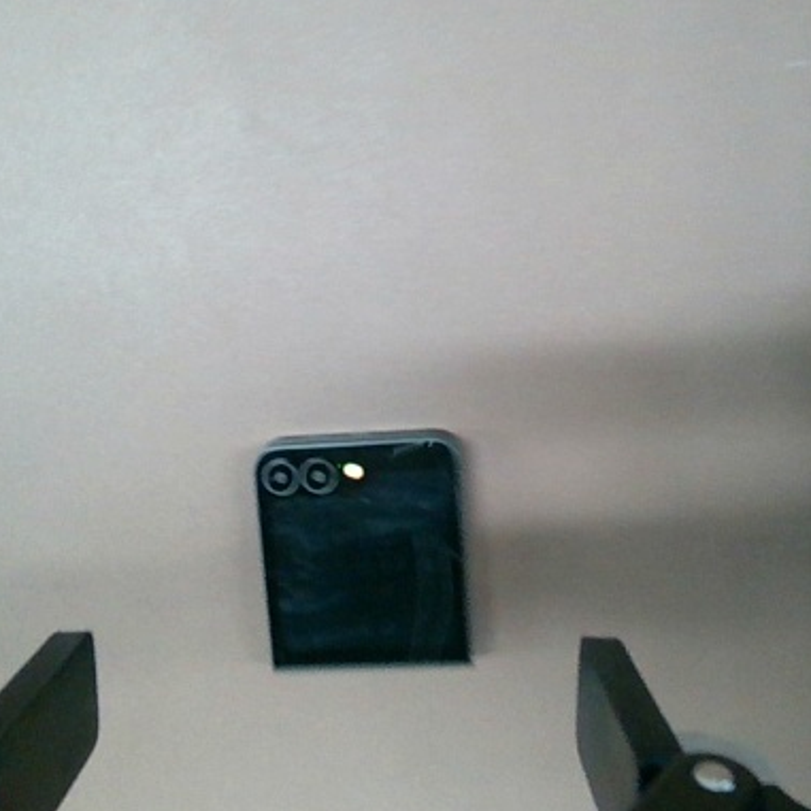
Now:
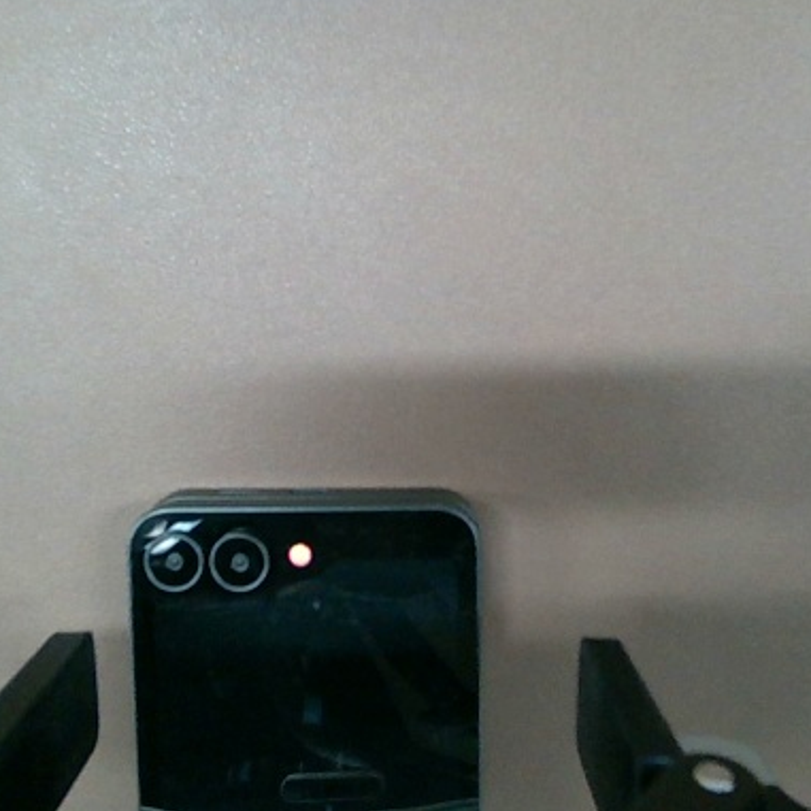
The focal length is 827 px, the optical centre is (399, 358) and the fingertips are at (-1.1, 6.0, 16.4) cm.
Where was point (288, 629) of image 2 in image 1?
[350, 515]
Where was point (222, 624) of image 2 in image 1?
[310, 513]
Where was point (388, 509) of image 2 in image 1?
[403, 442]
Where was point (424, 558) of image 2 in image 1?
[431, 470]
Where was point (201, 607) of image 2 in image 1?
[298, 504]
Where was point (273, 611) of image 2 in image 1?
[340, 505]
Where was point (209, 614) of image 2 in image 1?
[303, 507]
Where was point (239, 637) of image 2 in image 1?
[320, 522]
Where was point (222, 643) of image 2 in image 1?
[311, 526]
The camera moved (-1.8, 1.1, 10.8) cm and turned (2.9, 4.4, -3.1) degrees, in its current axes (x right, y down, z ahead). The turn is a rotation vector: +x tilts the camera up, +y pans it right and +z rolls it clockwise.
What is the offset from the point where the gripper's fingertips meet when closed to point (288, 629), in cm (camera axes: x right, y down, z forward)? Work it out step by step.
Match in image 1: (350, 515)
Lens distortion: small
Without the rotation = (350, 515) rotated by (-2.9, -4.4, 3.1) degrees = (275, 556)
Parallax in y = 556 - 629 = -73 px
Pixels from centre = 556 - 358 = 198 px
Depth = (focal length * move down - pixels from centre * move ahead) / parallax = (827 * 1.1 - 198 * 10.8) / (-73) = (909.7 - 2138.4) / (-73) = -1228.7 / (-73) = 16.8 cm
Right of the camera = (x - centre x) * depth / focal length = (288 - 399) * 16.8 / 827 = -2.3 cm
Down from the camera = (y - centre y) * depth / focal length = (629 - 358) * 16.8 / 827 = 5.5 cm
Offset = (right, down, depth) - fingertips = (-2.3, 5.5, 16.8) - (-1.1, 6.0, 16.4) = (-1.2, -0.5, 0.4) cm
Would the fingertips close on that exact spot? yes
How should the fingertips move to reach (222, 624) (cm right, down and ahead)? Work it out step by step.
Match in image 1: (310, 513)
Lens distortion: small
Without the rotation = (310, 513) rotated by (-2.9, -4.4, 3.1) degrees = (234, 552)
Parallax in y = 552 - 624 = -72 px
Pixels from centre = 552 - 358 = 194 px
Depth = (focal length * move down - pixels from centre * move ahead) / parallax = (827 * 1.1 - 194 * 10.8) / (-72) = (909.7 - 2095.2) / (-72) = -1185.5 / (-72) = 16.5 cm
Right of the camera = (x - centre x) * depth / focal length = (222 - 399) * 16.5 / 827 = -3.5 cm
Down from the camera = (y - centre y) * depth / focal length = (624 - 358) * 16.5 / 827 = 5.3 cm
Offset = (right, down, depth) - fingertips = (-3.5, 5.3, 16.5) - (-1.1, 6.0, 16.4) = (-2.4, -0.7, 0.1) cm
Would the fingertips close on that exact spot? maybe
